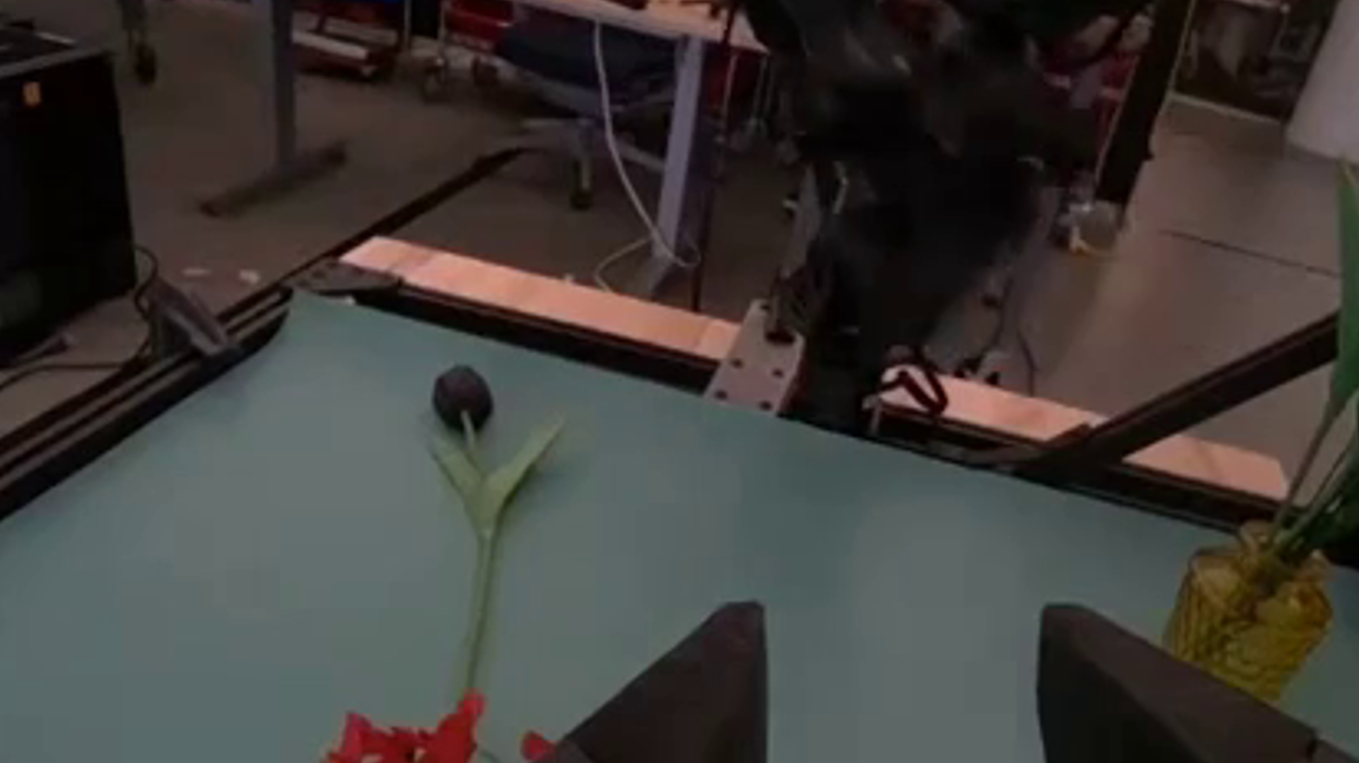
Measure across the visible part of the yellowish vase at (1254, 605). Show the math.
Physical size: about 7.4 cm
Opposite edges: (1187, 572), (1322, 640)
Size in the image = sqrt((1322 - 1187)^2 + (640 - 572)^2) = 151 px
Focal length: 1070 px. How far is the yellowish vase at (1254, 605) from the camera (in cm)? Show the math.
Distance from the camera = focal length * physical size / size in the image = 1070 * 7.4 / 151 = 52.4 cm
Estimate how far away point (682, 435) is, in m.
0.701
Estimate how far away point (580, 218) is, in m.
3.558
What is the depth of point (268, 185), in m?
3.269
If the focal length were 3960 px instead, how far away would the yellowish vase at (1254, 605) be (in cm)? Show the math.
Distance from the camera = focal length * physical size / size in the image = 3960 * 7.4 / 151 = 194.1 cm
